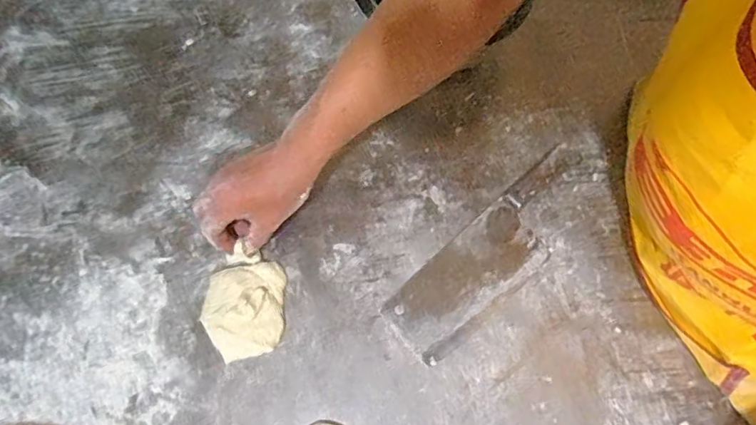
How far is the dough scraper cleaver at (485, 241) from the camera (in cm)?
51.9
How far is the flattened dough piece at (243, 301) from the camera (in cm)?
49.2
